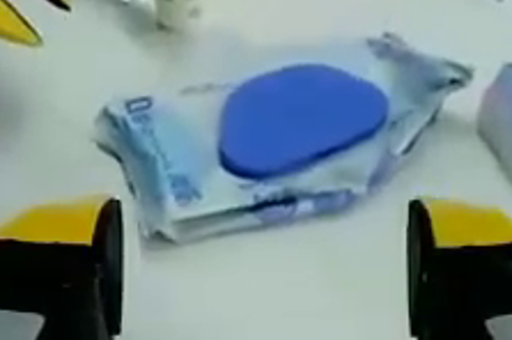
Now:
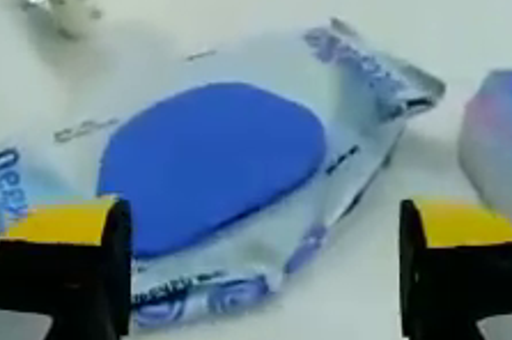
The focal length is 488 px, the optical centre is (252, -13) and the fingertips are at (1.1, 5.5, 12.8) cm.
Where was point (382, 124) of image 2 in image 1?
[430, 94]
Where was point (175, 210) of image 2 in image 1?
[282, 144]
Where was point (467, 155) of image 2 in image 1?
[484, 126]
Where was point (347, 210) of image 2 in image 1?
[406, 150]
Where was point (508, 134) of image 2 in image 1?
out of view
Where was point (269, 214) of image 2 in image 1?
[350, 151]
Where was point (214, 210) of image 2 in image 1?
[310, 146]
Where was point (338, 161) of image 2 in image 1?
[398, 118]
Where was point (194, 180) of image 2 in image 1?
[295, 125]
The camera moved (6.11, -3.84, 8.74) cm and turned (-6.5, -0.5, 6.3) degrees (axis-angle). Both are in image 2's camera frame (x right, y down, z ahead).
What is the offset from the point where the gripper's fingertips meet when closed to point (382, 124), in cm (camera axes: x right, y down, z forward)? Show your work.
In image 1: (430, 94)
Lens distortion: large, but it has little effect on this depth
With the camera's turn undone = (430, 94) rotated by (6.5, 0.5, -6.3) degrees = (439, 18)
Shift in y = 18 − 124 = -106 px
Pixels from centre = 18 − (-13) = 31 px
Depth = (focal length × move down − pixels from centre × move ahead) / shift = (488 × (-3.84) − 31 × 8.74) / (-106) = (-1873.92 − 270.94) / (-106) = -2144.86 / (-106) = 20.2 cm
Right of the camera ≈ 5.7 cm
Down from the camera ≈ 6.0 cm
Offset = (right, down, depth) − fingertips = (5.7, 6.0, 20.2) − (1.1, 5.5, 12.8) = (4.6, 0.5, 7.4) cm
Between the fingers? no
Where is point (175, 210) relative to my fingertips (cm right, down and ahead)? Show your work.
In image 1: (282, 144)
Lens distortion: too large to triangulate
Depth ≈ 19.0 cm
Right of the camera ≈ -3.3 cm
Down from the camera ≈ 9.5 cm
Offset = (right, down, depth) − fingertips = (-3.3, 9.5, 19.0) − (1.1, 5.5, 12.8) = (-4.4, 4.0, 6.2) cm
Between the fingers? no
